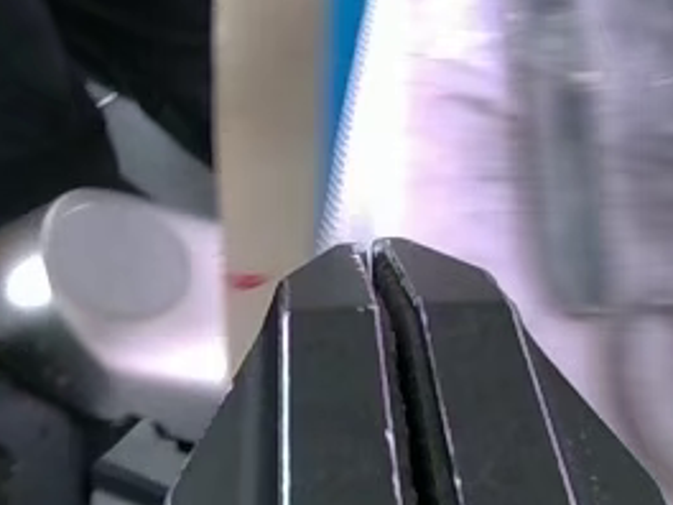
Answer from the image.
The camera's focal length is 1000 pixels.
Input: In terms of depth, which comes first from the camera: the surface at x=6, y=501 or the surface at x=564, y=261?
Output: the surface at x=564, y=261
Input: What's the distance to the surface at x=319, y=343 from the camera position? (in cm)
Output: 7.2 cm
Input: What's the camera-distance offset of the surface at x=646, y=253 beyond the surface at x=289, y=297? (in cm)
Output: 5.2 cm
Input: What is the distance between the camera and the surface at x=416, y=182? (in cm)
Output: 11.3 cm
